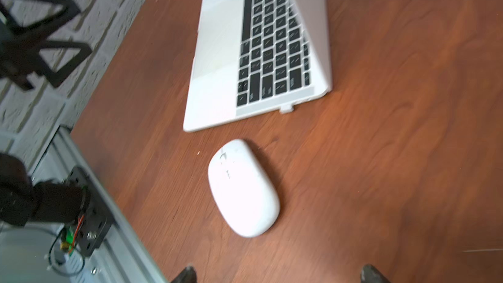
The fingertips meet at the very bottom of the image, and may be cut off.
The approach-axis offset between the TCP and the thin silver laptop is 244mm.
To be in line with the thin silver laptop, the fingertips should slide 32mm to the left.
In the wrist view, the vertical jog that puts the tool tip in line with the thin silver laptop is 76mm up.
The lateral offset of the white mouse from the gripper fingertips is 42mm to the left.
